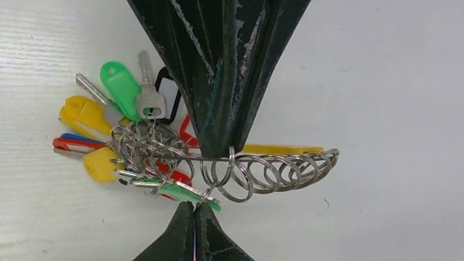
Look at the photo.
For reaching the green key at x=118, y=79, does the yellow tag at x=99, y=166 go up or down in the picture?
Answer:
up
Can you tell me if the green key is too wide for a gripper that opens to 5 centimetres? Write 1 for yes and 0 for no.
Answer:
0
